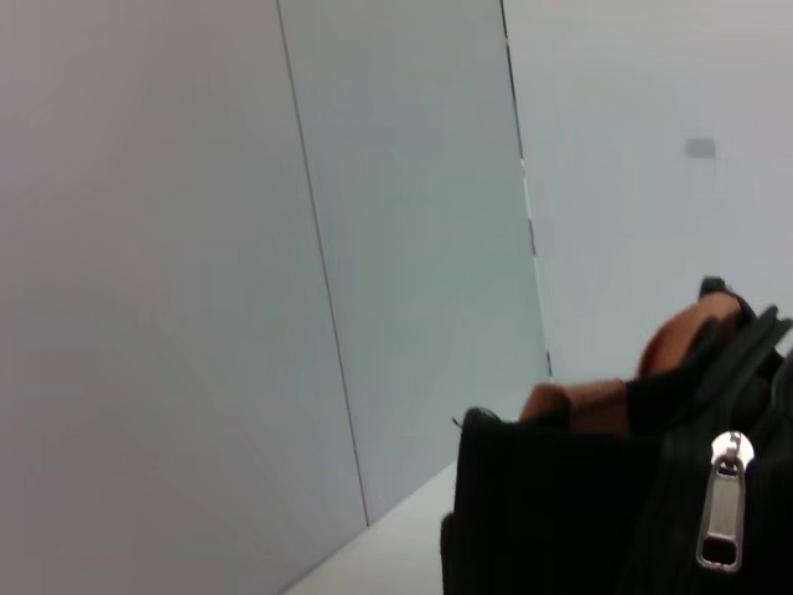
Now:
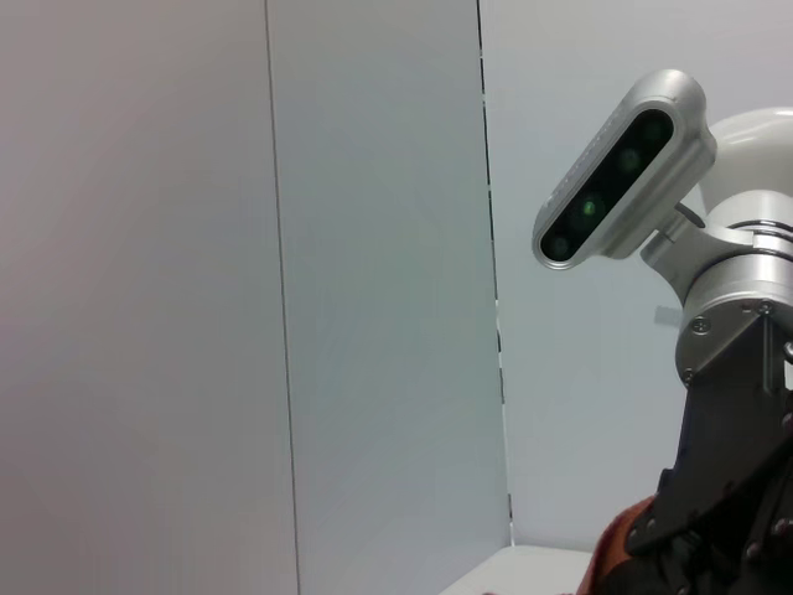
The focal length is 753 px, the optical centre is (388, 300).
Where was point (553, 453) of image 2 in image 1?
[587, 291]
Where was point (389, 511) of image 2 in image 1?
[431, 357]
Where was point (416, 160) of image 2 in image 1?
out of view
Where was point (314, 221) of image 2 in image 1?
[328, 71]
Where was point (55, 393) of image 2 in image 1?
[98, 259]
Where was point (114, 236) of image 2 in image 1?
[130, 99]
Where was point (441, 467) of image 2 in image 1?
[478, 314]
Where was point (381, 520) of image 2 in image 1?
[423, 365]
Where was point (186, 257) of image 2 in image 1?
[204, 117]
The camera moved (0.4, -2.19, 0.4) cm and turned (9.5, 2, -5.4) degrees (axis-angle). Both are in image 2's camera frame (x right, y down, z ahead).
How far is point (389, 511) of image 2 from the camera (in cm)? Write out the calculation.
In image 1: (431, 357)
Lens distortion: small
With the camera's turn undone = (431, 357) rotated by (-9.5, -2, 5.4) degrees = (394, 488)
Shift in y = 488 - 511 = -23 px
Pixels from centre = 488 - 300 = 188 px
Depth = (focal length · move down - pixels from centre · move ahead) / shift = (753 · (-2.19) - 188 · 0.4) / (-23) = (-1649.07 - 75.2) / (-23) = -1724.27 / (-23) = 75.0 cm
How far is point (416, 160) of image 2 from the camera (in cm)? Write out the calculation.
In image 1: out of view, so can't triangulate
Depth by eye ≈ 81.3 cm
